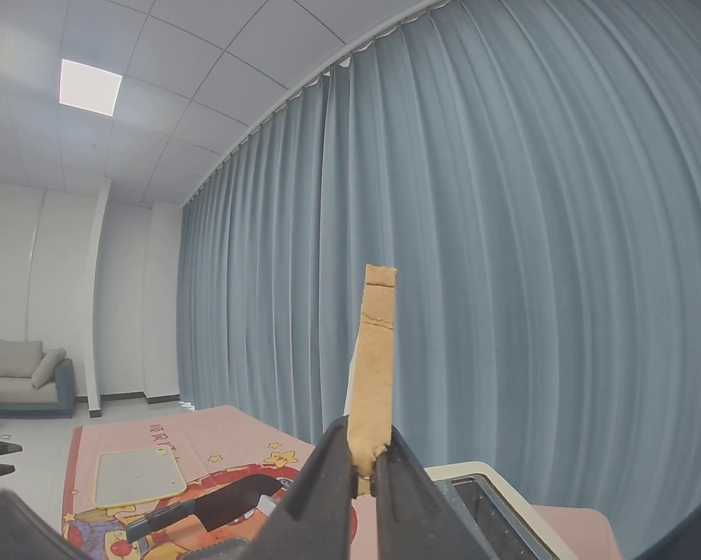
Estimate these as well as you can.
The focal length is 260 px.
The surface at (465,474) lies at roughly twenty-two centimetres from the camera.
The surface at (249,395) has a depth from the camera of one hundred eighty centimetres.
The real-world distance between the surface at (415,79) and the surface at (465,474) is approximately one hundred fifty-two centimetres.
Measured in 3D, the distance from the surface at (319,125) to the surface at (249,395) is one hundred ninety-six centimetres.
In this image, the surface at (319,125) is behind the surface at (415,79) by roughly forty-three centimetres.
